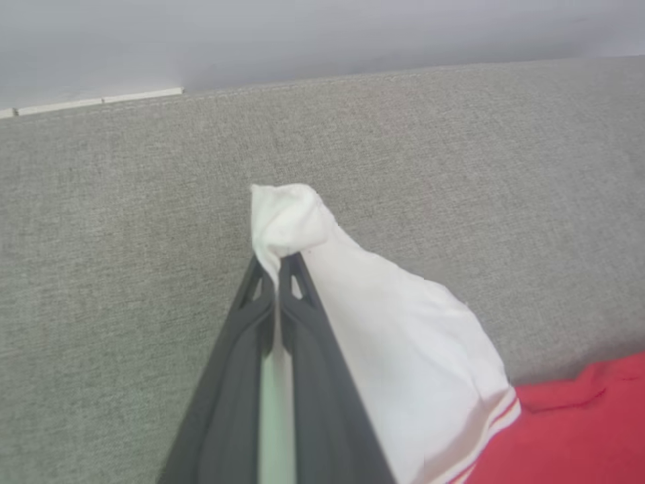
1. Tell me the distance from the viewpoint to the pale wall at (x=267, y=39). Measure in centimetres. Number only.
30.1
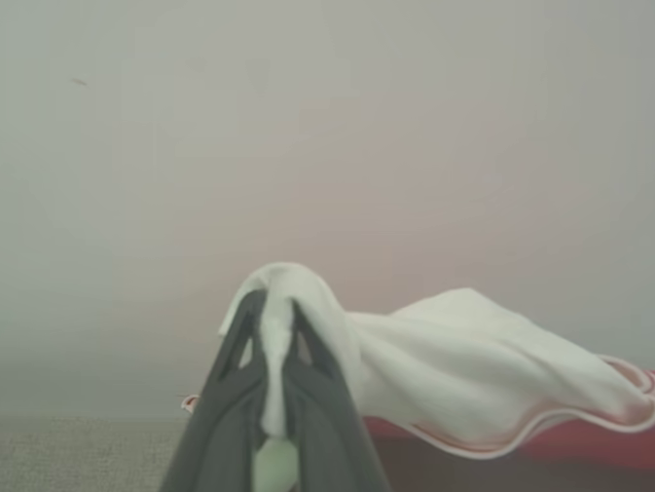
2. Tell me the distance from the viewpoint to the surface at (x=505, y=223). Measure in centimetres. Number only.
42.7
